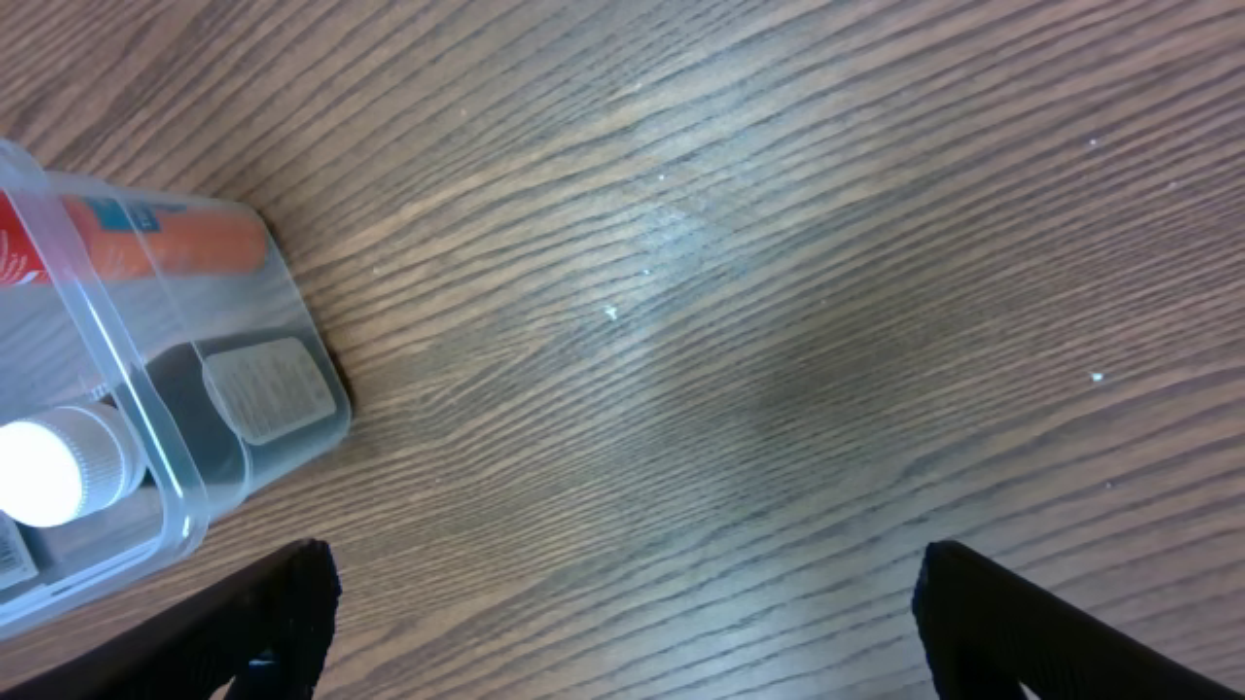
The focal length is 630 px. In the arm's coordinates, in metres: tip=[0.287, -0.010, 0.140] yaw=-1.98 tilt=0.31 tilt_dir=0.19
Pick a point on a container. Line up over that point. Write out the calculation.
Container: pixel (158, 329)
Where the gripper would land: (690, 373)
Error right in the picture ≈ -0.159 m
Error up in the picture ≈ 0.023 m
Picture right, in the arm's axes = (cos(yaw), sin(yaw)) = (cos(-1.98), sin(-1.98)) = (-0.398, -0.917)
Picture up, in the arm's axes = (-sin(yaw), cos(yaw)) = (0.917, -0.398)
Move = error right × picture right + error up × picture up = -0.159 × (-0.398, -0.917) + 0.023 × (0.917, -0.398) = (0.084, 0.137) m
New position = tip + move = (0.287, -0.010) + (0.084, 0.137) = (0.371, 0.127) m
Distance to move = √(0.084² + 0.137²) = 0.161 m
Lined up to begin with (within 0.02 m)? 0.161 ≥ 0.02, so no
